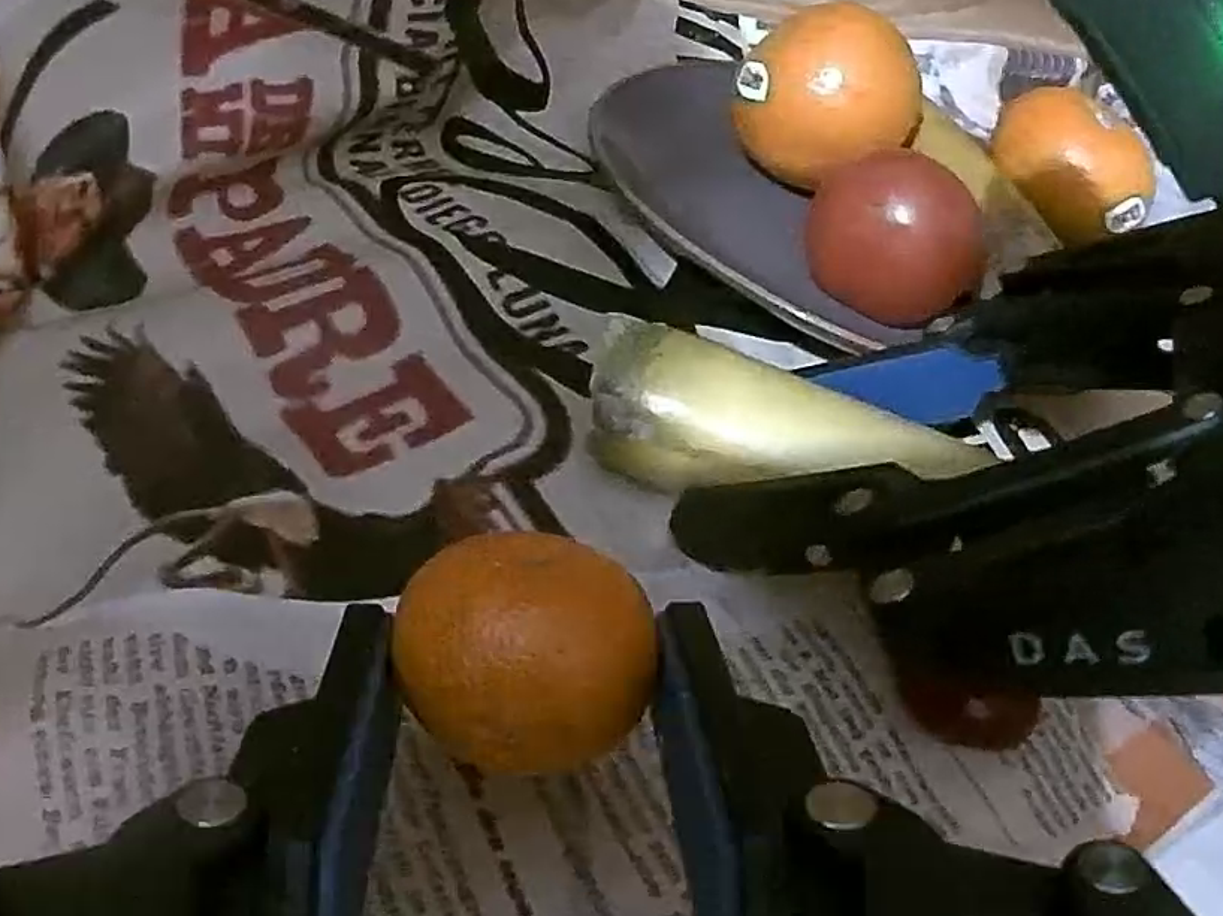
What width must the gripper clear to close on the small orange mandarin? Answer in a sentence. Edge to edge, the small orange mandarin spans 0.03m.
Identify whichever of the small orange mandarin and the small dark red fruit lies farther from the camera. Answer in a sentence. Of the small orange mandarin and the small dark red fruit, the camera is farther from the small dark red fruit.
